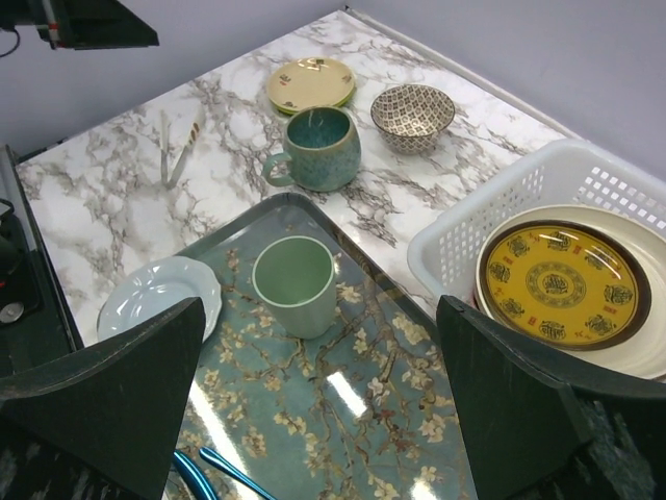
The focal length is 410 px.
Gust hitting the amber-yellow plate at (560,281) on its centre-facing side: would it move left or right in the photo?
Right.
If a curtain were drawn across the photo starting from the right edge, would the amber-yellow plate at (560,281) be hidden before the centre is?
Yes.
